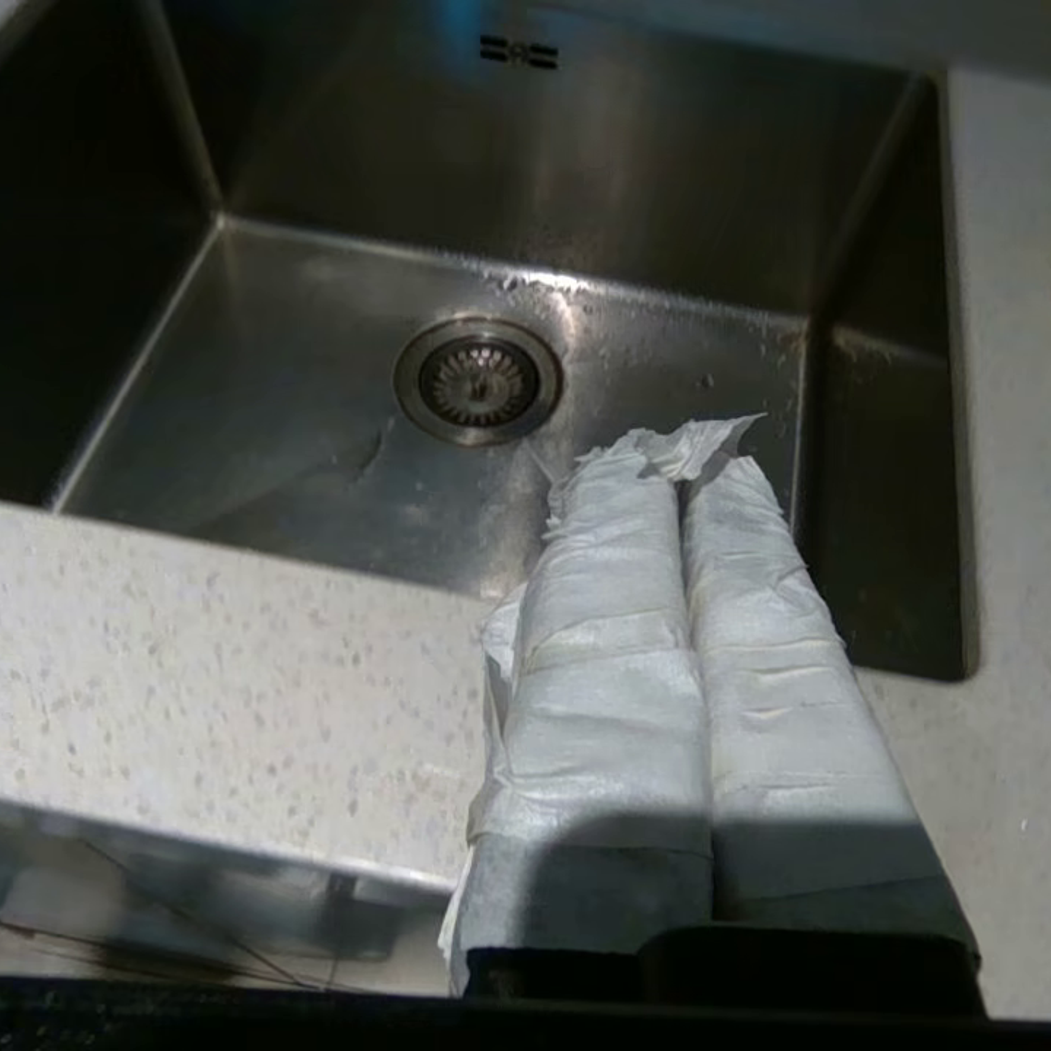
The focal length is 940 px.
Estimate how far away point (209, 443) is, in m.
0.621
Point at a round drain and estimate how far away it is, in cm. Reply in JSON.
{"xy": [479, 370], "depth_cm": 67.0}
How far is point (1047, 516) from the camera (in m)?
0.363
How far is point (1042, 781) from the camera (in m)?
0.306
